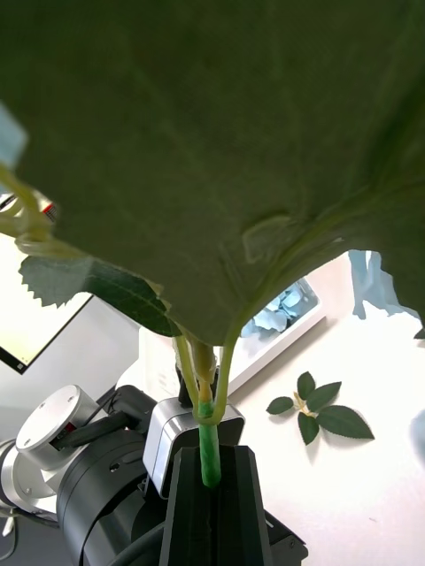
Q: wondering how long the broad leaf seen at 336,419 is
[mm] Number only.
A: 68
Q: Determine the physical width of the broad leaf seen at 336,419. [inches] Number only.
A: 1.4
